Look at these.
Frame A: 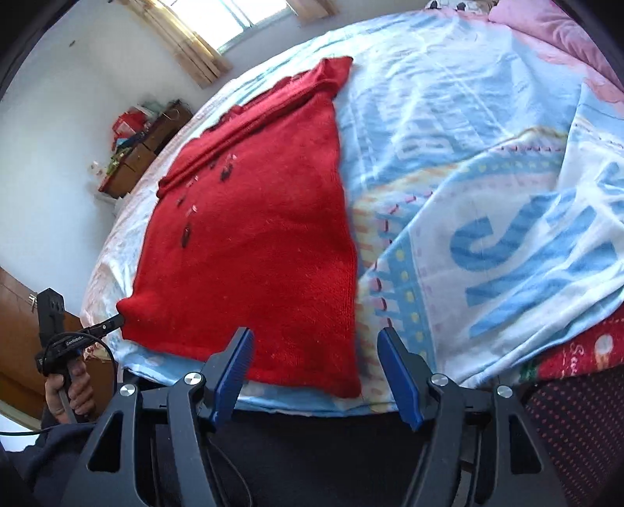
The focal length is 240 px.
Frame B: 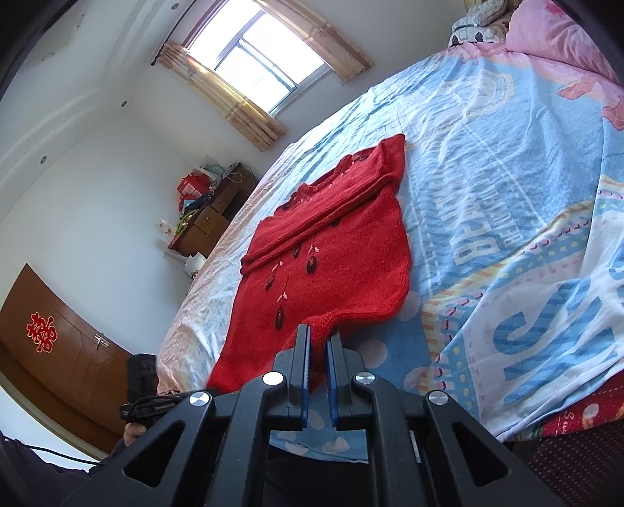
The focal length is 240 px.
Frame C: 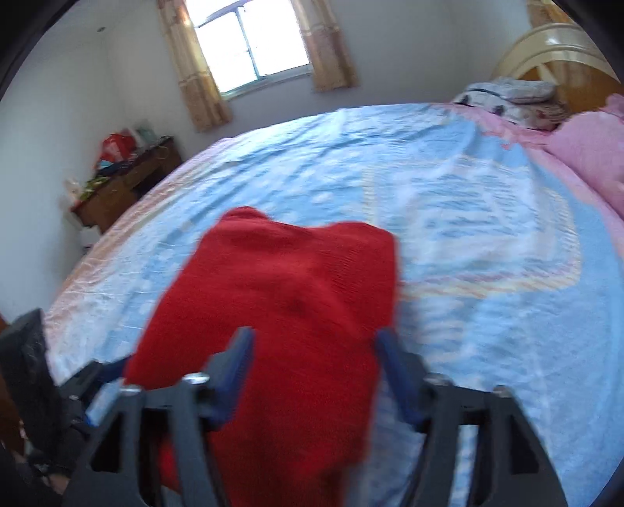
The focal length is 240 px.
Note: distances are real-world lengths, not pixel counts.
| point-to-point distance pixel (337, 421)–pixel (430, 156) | 42 cm |
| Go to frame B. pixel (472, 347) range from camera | 14 cm |
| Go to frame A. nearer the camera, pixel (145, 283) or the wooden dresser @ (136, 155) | pixel (145, 283) |
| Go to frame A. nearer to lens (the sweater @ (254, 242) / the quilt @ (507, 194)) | the quilt |
